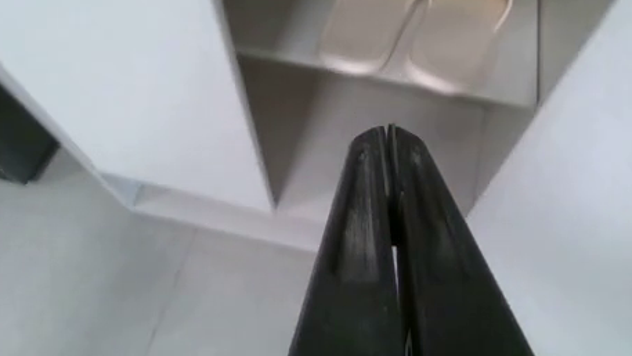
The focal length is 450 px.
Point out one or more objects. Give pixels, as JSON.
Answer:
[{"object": "cream slippers", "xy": [459, 32]}]

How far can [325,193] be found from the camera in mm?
654

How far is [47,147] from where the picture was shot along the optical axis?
2.783 ft

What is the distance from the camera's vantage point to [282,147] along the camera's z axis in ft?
2.298

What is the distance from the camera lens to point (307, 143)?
2.293ft
